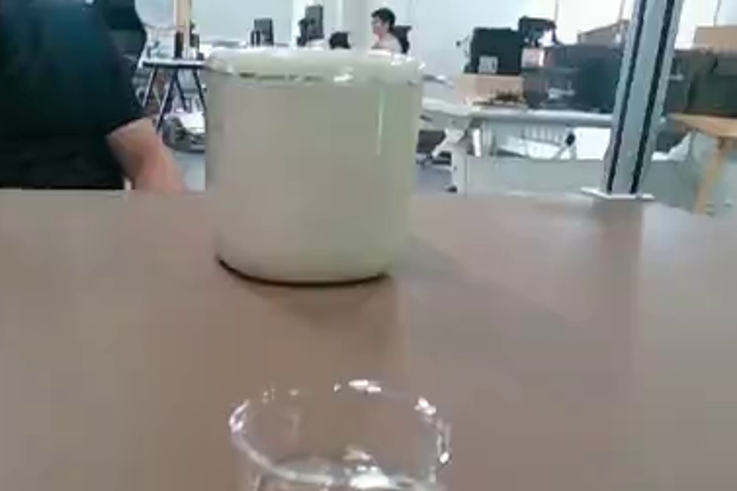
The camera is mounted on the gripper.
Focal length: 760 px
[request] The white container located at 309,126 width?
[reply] 12.8 cm
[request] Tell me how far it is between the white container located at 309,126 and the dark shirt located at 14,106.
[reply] 88.2 cm
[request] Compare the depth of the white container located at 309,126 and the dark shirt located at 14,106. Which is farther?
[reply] The dark shirt
